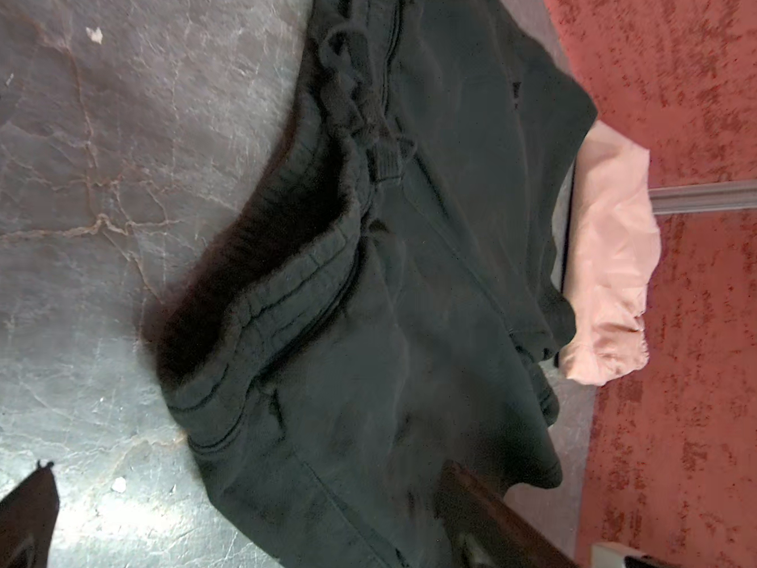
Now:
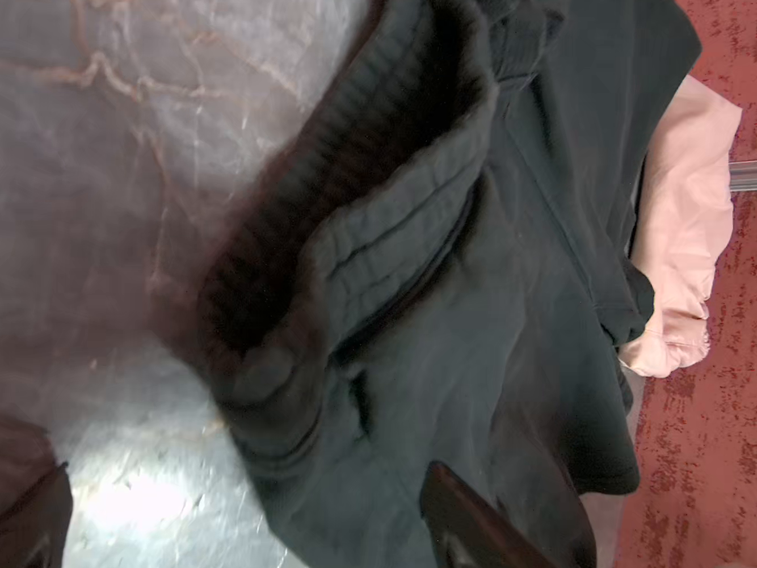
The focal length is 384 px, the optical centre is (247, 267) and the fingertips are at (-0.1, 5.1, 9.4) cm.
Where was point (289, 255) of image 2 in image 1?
[220, 312]
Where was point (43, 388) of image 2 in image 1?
[72, 416]
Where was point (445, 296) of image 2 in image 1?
[331, 337]
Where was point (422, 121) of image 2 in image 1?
[322, 213]
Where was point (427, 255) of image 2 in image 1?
[320, 308]
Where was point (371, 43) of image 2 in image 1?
[282, 165]
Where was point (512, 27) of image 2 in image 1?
[378, 151]
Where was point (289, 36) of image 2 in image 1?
[226, 173]
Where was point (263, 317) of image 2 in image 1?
[199, 354]
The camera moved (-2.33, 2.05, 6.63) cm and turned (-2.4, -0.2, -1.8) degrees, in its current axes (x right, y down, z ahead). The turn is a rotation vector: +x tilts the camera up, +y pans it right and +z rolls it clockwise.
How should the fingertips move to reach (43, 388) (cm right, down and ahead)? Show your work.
Match in image 1: (72, 416)
Lens distortion: small
Without the rotation = (72, 416) rotated by (2.4, 0.2, 1.8) degrees = (72, 392)
Parallax in x = 72 - 43 = 29 px
Pixels from centre = 72 - 247 = -175 px
Depth = (focal length · move right - pixels from centre · move ahead) / parallax = (384 · (-2.33) - (-175) · 6.63) / 29 = (-894.72 - (-1160.25)) / 29 = 265.53 / 29 = 9.2 cm
Right of the camera ≈ -4.8 cm
Down from the camera ≈ 2.7 cm
Offset = (right, down, depth) - fingertips = (-4.8, 2.7, 9.2) - (-0.1, 5.1, 9.4) = (-4.7, -2.4, -0.2) cm
Would the fingertips close on that exact spot? no
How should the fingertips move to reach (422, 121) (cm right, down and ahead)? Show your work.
Match in image 1: (322, 213)
Lens distortion: small
Without the rotation = (322, 213) rotated by (2.4, 0.2, 1.8) degrees = (326, 199)
Parallax in x = 326 - 422 = -96 px
Pixels from centre = 326 - 247 = 79 px
Depth = (focal length · move right - pixels from centre · move ahead) / parallax = (384 · (-2.33) - 79 · 6.63) / (-96) = (-894.72 - 523.77) / (-96) = -1418.49 / (-96) = 14.8 cm
Right of the camera ≈ 6.8 cm
Down from the camera ≈ -5.3 cm
Offset = (right, down, depth) - fingertips = (6.8, -5.3, 14.8) - (-0.1, 5.1, 9.4) = (6.9, -10.4, 5.4) cm
Would the fingertips close on that exact spot? no
